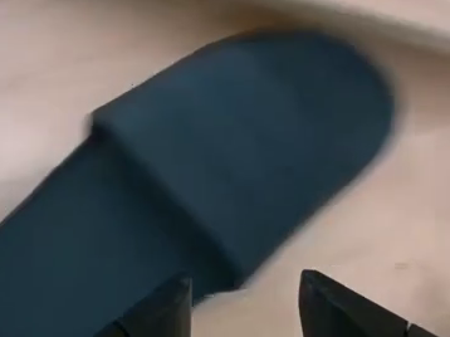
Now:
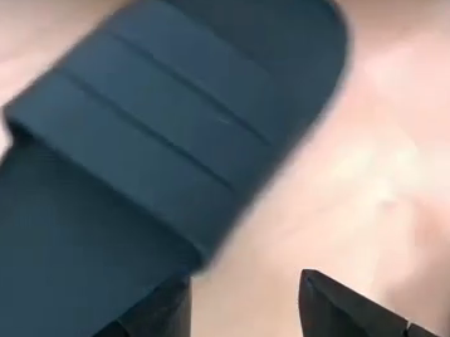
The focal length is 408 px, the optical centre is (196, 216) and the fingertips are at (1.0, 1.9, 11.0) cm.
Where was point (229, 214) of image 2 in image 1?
[270, 247]
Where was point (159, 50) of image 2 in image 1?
[232, 91]
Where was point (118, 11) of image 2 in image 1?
[205, 49]
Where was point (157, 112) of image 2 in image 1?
[222, 143]
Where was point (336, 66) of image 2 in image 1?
[379, 132]
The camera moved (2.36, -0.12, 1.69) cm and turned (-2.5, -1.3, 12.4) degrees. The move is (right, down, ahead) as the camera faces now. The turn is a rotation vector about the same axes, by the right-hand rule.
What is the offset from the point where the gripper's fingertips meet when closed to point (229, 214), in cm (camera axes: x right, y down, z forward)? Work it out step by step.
In image 1: (270, 247)
Lens distortion: small
Corrected for the turn = (270, 247) rotated by (2.5, 1.3, -12.4) degrees = (282, 212)
Disparity in x = 282 - 229 = 53 px
Pixels from centre = 282 - 196 = 86 px
Depth = (focal length * move right - pixels from centre * move ahead) / disparity = (408 * 2.36 - 86 * 1.69) / 53 = (962.88 - 145.34) / 53 = 817.54 / 53 = 15.4 cm
Right of the camera = (x - centre x) * depth / focal length = (229 - 196) * 15.4 / 408 = 1.2 cm
Down from the camera = (y - centre y) * depth / focal length = (214 - 216) * 15.4 / 408 = -0.1 cm
From the fingertips = (right, down, depth) - fingertips = (1.2, -0.1, 15.4) - (1.0, 1.9, 11.0) = (0.2, -2.0, 4.4) cm
If I closed now, would that point be between the fingertips? no
